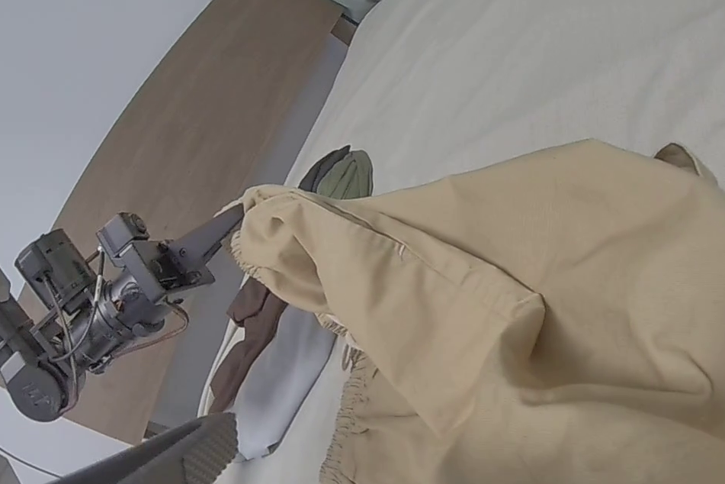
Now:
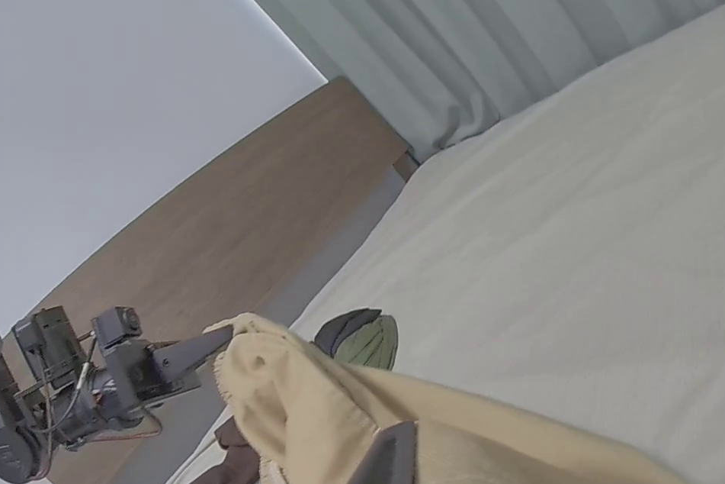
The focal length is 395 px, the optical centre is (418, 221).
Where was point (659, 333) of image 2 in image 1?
[607, 49]
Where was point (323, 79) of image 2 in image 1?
out of view
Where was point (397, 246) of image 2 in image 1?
[354, 96]
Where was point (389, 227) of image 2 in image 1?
[343, 86]
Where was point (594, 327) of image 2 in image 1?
[546, 68]
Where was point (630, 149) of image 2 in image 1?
out of view
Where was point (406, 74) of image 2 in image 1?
out of view
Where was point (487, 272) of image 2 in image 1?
[440, 73]
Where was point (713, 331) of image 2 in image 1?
[658, 28]
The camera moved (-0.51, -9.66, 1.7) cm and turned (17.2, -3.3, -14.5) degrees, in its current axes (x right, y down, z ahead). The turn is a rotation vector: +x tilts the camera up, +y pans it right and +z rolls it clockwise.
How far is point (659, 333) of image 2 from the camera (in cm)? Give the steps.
In image 1: (607, 49)
Lens distortion: too large to triangulate
Estimated depth ≈ 28.3 cm
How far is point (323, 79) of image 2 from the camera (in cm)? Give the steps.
In image 1: out of view, so can't triangulate
Estimated depth ≈ 147.9 cm
